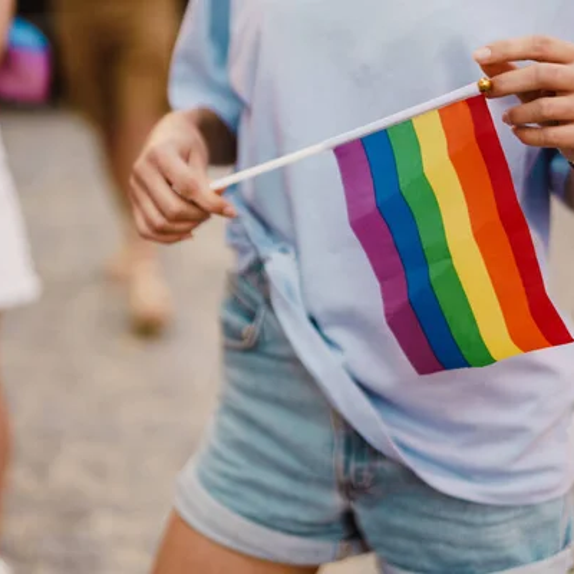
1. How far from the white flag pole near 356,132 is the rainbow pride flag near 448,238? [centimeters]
13 centimetres or so.
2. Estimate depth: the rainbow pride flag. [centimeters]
I'd say 143 centimetres.
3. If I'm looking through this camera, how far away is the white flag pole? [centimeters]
140 centimetres, roughly.
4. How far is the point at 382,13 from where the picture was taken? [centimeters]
Somewhere near 143 centimetres.
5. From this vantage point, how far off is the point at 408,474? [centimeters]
The depth is 152 centimetres.
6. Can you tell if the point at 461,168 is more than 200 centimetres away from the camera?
No
